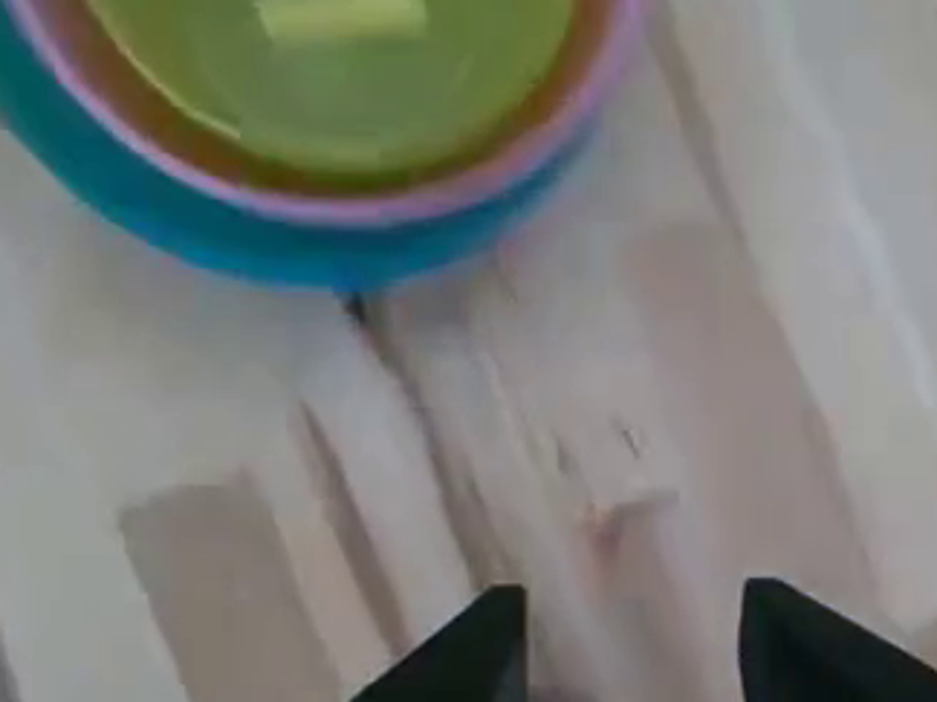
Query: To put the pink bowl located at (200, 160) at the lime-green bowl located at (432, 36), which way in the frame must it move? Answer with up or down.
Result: Up.
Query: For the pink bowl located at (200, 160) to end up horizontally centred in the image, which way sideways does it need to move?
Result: Right.
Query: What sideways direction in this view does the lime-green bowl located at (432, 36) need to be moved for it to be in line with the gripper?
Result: Right.
